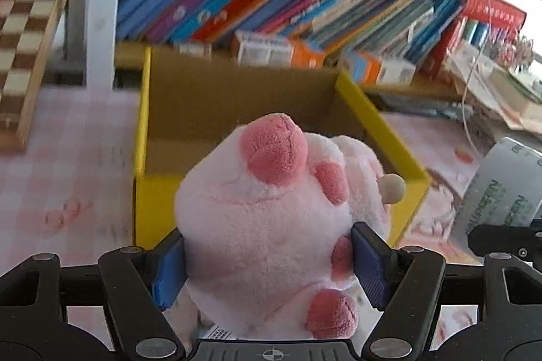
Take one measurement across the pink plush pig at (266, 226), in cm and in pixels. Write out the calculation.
Real size ≈ 6.0 cm
Opposite edges: (174, 207), (350, 245)
Size in the image = √((350 - 174)² + (245 - 207)²) = 180 px
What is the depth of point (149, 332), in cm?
6.4
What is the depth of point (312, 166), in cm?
13.1
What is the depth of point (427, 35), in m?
0.744
